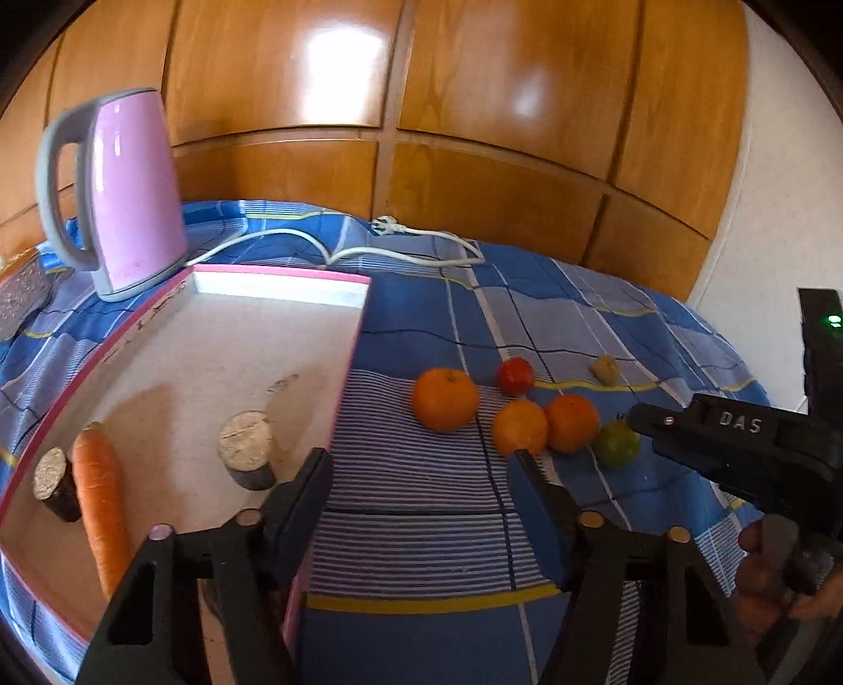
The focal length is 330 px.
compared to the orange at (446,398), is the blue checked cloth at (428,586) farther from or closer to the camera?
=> closer
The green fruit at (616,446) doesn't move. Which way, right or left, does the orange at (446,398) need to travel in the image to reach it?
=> right
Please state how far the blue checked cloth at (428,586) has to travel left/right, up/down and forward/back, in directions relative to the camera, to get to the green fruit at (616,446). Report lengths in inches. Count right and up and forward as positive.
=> (4.9, 1.8, 2.4)
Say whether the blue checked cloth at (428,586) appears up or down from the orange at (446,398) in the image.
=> down
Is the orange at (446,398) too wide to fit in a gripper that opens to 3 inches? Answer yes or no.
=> No
